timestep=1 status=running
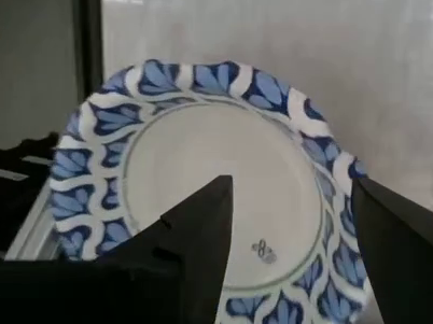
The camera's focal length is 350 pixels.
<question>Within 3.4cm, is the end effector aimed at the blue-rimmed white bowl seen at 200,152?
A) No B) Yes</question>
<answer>A</answer>
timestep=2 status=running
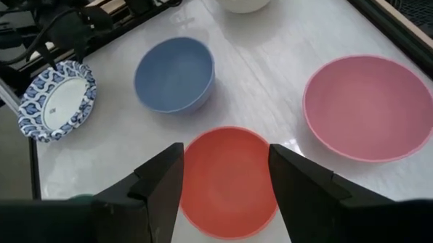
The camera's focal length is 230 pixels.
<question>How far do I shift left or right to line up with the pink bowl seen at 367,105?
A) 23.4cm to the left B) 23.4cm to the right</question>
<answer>B</answer>
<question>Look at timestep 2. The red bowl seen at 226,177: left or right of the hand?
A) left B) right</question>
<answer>B</answer>
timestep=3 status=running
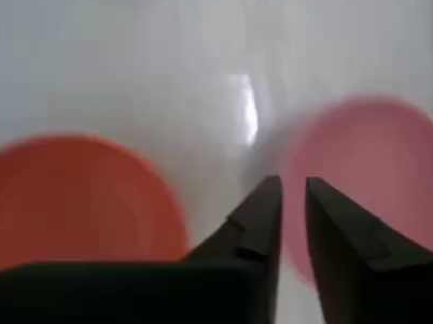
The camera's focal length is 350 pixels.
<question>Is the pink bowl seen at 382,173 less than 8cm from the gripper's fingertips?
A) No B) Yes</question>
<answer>A</answer>
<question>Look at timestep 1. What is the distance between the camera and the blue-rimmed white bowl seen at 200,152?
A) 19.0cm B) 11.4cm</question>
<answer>A</answer>
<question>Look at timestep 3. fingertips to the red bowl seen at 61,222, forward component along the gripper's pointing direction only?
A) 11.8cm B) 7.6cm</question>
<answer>A</answer>
